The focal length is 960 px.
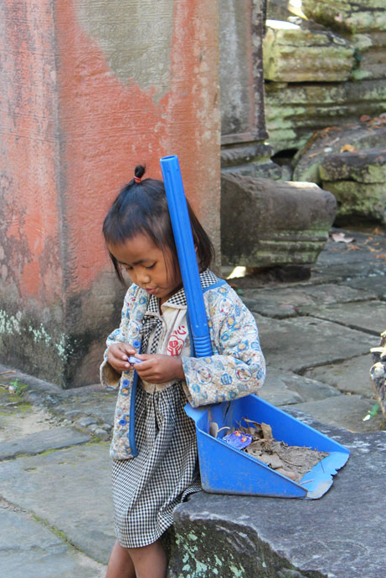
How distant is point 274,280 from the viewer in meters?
6.26

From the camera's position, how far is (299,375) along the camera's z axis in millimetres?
4382

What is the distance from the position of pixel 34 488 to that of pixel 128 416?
1.03 metres

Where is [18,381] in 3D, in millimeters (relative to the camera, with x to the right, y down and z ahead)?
(-792, 417, 4303)

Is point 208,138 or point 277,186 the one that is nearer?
point 208,138

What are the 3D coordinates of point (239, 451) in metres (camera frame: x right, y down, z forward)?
(0.10, 0.35, 2.04)

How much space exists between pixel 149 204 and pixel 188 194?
2240 millimetres

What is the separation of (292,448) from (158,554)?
0.40m

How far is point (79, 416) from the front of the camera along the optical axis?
12.6ft

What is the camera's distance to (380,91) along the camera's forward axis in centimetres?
914

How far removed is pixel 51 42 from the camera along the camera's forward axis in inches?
154

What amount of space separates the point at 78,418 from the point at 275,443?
5.58 feet

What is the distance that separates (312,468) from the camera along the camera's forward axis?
2.19m

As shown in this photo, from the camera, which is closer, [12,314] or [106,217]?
[106,217]

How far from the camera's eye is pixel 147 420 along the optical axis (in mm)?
2276

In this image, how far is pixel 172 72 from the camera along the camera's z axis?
4.28 m

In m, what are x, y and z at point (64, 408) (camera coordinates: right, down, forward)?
(-0.53, 0.50, 3.94)

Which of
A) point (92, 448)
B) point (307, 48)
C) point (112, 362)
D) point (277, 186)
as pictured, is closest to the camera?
point (112, 362)

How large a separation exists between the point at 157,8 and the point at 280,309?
201 cm

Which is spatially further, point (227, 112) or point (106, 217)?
point (227, 112)

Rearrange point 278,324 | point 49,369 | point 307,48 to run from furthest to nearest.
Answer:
point 307,48
point 278,324
point 49,369

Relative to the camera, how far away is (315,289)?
606 cm

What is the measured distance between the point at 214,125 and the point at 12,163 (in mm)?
947
